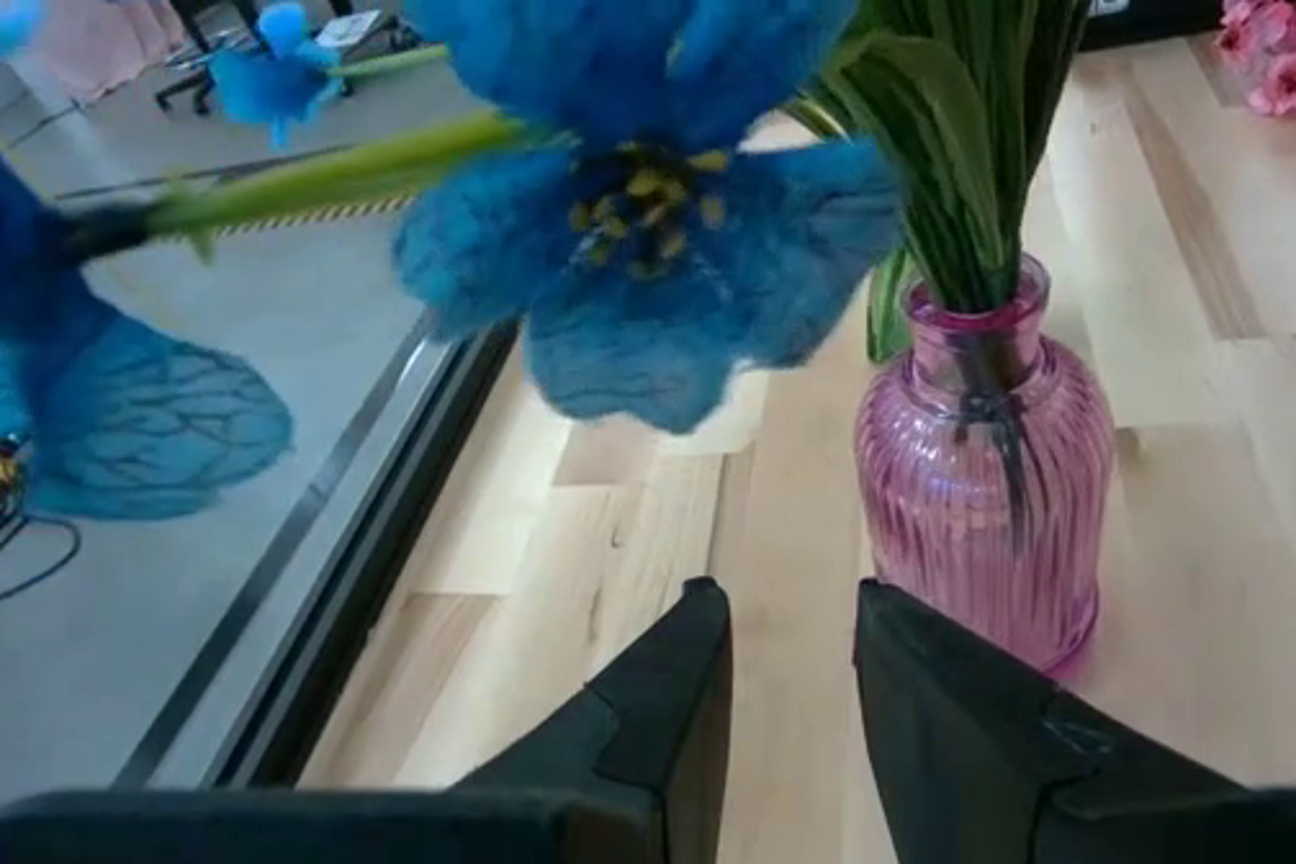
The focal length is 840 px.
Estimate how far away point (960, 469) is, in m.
0.186
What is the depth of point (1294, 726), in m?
0.217
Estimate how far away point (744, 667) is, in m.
0.269
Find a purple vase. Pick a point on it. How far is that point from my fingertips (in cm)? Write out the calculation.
Where the fingertips would meet: pixel (796, 616), depth ≈ 11.0 cm
Purple vase: pixel (996, 564), depth ≈ 20.0 cm
Ahead = object depth - fingertip depth = 20.0 - 11.0 = 9.0 cm
Right of the fingertips ≈ 5.7 cm
Down from the fingertips ≈ 0.4 cm
Distance = √(ahead² + right² + down²) = √(9.0² + 5.7² + 0.4²) = 10.7 cm
